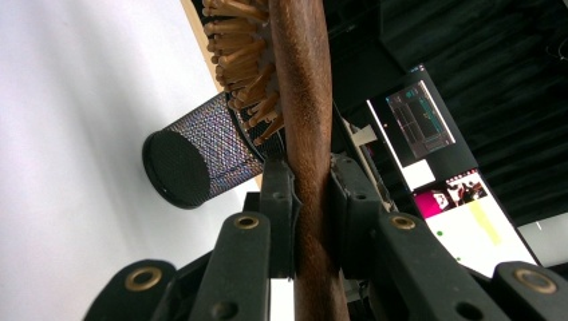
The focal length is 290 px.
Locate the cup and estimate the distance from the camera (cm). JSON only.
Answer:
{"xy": [201, 161], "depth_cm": 23.5}

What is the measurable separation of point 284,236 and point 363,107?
1645 millimetres

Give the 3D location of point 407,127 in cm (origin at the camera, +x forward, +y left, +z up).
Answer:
(155.8, -66.8, 17.3)

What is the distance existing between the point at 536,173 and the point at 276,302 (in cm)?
208.6

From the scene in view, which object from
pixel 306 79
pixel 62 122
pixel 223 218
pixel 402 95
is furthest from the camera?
pixel 402 95

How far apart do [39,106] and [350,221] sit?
217 millimetres

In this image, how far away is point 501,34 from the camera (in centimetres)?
171.5

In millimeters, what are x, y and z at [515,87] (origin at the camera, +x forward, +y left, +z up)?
(1719, -1380, 432)

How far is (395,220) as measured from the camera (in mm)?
70

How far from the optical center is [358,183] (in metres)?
0.082

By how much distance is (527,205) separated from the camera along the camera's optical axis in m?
1.778

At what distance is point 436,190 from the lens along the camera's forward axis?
5.013 ft

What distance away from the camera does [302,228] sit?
0.280 ft

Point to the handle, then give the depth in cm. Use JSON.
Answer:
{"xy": [308, 201], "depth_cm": 8.7}

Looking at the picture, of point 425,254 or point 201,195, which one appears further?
point 201,195

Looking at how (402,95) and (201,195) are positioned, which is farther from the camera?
(402,95)

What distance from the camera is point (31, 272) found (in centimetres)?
14.7

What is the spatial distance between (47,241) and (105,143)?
8.6cm

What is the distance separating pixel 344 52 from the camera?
1.815 meters
